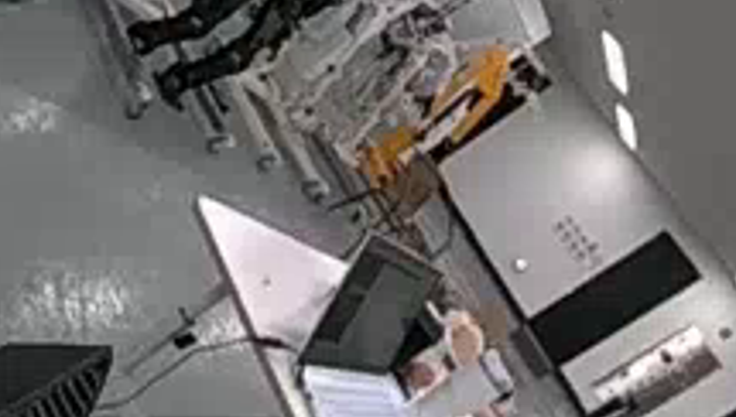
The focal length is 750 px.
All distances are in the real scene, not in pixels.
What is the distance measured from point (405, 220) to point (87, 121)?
7.798ft

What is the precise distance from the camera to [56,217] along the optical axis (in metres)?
2.30

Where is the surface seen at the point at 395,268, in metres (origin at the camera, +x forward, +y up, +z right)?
(1.270, -0.099, 0.046)

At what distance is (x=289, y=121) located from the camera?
506.6 cm

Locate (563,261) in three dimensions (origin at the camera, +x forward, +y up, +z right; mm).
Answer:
(7626, -531, 1986)

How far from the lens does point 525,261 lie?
766.1 centimetres

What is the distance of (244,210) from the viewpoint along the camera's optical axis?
11.842ft

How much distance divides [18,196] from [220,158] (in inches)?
62.00

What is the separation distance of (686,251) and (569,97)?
1.96m

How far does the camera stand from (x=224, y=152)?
152.02 inches

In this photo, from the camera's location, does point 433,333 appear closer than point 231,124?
Yes

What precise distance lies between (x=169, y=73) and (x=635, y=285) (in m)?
5.72

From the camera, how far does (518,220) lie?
766.1 centimetres

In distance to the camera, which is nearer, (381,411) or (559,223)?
(381,411)

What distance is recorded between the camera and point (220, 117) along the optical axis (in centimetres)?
378.3

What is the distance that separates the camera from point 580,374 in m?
7.68

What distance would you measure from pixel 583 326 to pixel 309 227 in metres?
4.33

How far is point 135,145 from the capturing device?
3059mm

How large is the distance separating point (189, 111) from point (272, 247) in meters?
2.59

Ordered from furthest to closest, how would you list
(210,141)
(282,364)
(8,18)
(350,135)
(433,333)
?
(350,135) > (210,141) > (8,18) > (433,333) > (282,364)

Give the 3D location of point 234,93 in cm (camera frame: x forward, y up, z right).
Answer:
(439.1, 68.6, -79.4)

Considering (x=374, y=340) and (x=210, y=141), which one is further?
(x=210, y=141)

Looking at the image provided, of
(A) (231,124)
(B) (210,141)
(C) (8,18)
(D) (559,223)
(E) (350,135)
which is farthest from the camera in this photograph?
(D) (559,223)
